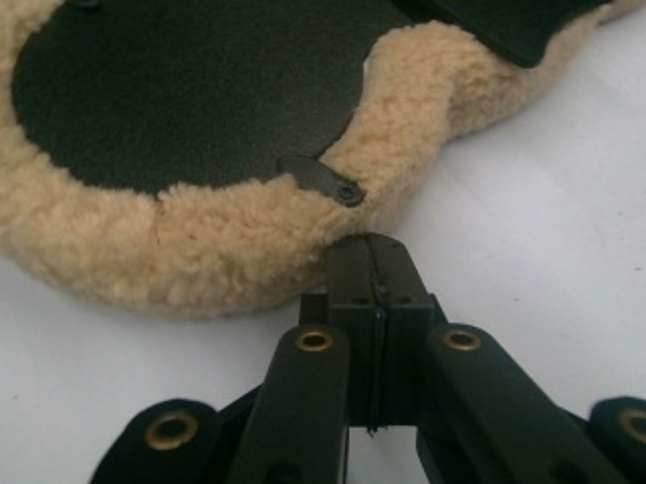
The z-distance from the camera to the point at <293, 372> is 0.062 metres.
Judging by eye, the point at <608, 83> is 0.158 metres from the camera.
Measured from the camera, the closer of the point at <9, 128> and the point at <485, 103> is the point at <9, 128>.
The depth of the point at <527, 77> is 0.120 metres.
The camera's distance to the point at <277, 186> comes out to 0.092 metres.
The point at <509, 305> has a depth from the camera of 0.115 metres.
